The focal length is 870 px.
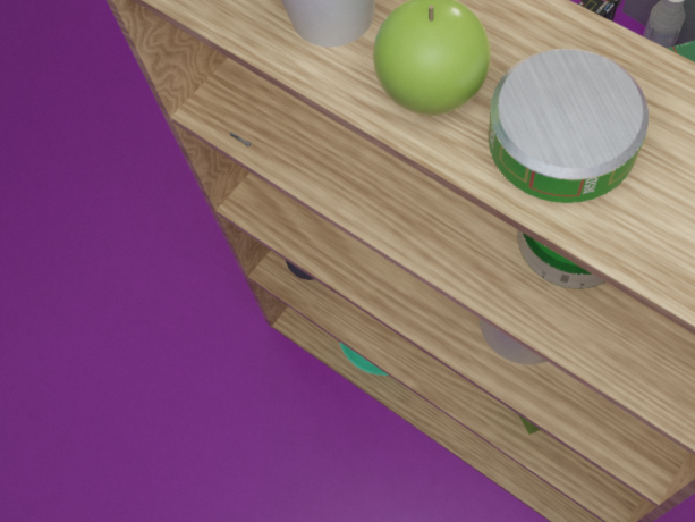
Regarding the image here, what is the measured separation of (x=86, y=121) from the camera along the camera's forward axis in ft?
4.417

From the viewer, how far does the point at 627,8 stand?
1.329 meters

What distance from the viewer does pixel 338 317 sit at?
0.987m

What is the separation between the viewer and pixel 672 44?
1.247 meters

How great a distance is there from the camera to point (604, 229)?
1.537ft

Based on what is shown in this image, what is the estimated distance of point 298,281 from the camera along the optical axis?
3.314ft

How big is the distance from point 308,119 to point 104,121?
722mm

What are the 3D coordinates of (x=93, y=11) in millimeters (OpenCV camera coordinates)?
(-414, -407, 1439)

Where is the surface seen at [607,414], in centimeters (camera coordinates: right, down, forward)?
(22.7, 13.4, 74.9)

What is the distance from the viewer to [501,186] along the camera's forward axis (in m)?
0.486

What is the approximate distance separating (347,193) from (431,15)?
240 millimetres

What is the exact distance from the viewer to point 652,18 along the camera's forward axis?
1.215m

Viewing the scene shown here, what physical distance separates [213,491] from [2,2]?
902 mm

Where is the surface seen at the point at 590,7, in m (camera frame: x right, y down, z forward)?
(0.352, -0.368, 1.243)

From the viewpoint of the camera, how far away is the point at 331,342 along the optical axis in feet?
3.766
